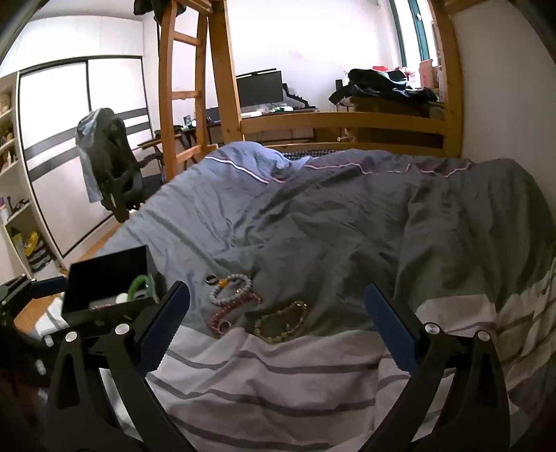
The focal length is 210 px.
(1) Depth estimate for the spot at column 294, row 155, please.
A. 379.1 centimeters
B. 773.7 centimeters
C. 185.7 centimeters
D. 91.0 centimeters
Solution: D.
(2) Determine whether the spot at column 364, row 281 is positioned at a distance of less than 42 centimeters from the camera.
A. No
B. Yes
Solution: B.
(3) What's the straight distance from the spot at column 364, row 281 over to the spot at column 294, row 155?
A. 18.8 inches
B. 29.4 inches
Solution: B.
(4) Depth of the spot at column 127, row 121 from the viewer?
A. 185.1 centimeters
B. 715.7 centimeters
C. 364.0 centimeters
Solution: A.
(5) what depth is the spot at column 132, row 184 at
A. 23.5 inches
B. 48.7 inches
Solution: B.
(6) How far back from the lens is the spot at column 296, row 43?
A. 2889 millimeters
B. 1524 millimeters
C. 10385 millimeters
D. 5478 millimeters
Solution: B.
